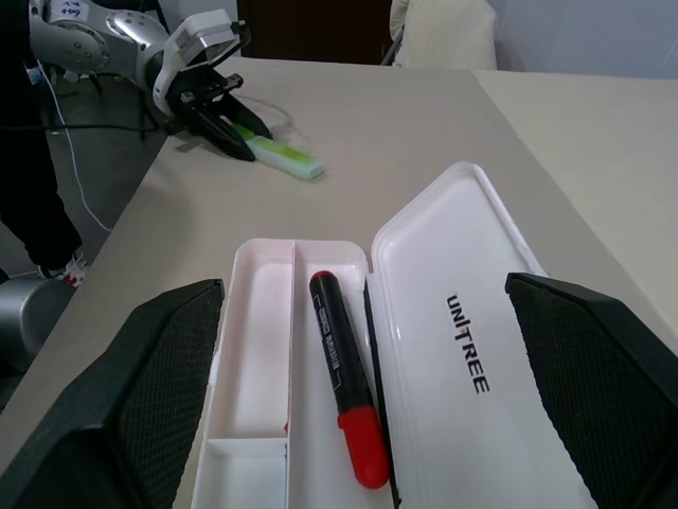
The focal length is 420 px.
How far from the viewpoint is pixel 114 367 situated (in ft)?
0.205

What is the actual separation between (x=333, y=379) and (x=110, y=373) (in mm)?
160

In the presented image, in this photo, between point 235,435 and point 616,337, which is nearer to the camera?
point 616,337

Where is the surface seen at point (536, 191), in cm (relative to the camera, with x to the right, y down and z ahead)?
(19.0, -5.8, 38.9)

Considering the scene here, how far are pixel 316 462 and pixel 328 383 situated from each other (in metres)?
0.042

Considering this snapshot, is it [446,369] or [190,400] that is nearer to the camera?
[190,400]

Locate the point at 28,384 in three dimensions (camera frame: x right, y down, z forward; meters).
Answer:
(-0.163, 0.070, 0.222)

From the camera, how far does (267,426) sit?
20.7 cm

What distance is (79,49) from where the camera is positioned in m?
0.379

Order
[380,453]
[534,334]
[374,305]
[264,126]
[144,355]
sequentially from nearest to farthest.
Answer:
[144,355]
[534,334]
[380,453]
[374,305]
[264,126]

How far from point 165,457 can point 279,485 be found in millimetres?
136

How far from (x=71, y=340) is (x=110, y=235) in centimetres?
9.3

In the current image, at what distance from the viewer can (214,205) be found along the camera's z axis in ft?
1.131

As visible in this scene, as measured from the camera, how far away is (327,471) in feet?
0.627

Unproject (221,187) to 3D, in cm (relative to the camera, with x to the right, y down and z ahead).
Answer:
(-9.6, -5.7, 36.4)

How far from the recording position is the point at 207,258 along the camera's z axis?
0.297 m

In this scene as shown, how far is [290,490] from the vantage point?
0.585 feet

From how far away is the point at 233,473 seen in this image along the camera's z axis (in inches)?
7.40

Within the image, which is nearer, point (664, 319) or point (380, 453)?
point (380, 453)

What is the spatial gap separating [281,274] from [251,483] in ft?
0.424

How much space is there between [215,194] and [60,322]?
0.153m

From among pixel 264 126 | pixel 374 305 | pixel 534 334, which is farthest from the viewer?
pixel 264 126

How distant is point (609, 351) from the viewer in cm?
6.7
